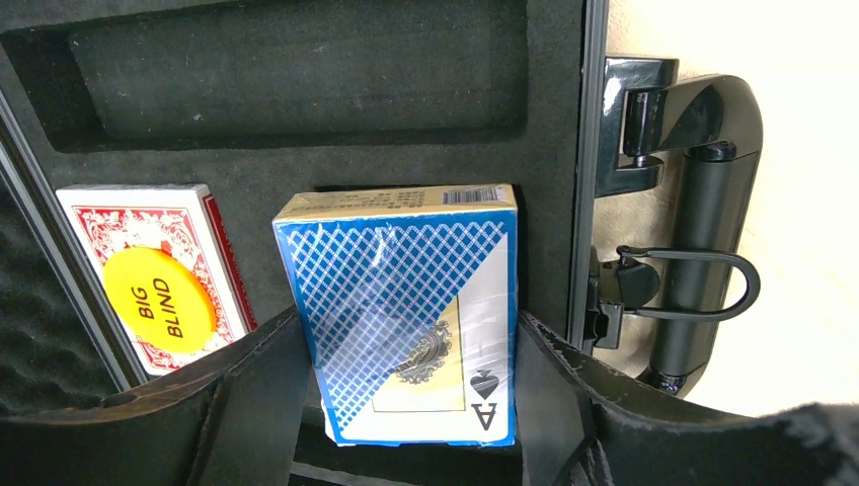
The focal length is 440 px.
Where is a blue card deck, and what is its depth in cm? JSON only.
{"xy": [405, 304], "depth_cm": 12.1}
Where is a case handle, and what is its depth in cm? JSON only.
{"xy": [699, 233], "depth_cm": 14.5}
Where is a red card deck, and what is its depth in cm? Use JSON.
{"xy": [192, 218], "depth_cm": 14.9}
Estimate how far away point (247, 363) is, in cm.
9.3
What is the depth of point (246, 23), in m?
0.140
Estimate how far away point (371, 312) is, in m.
0.123
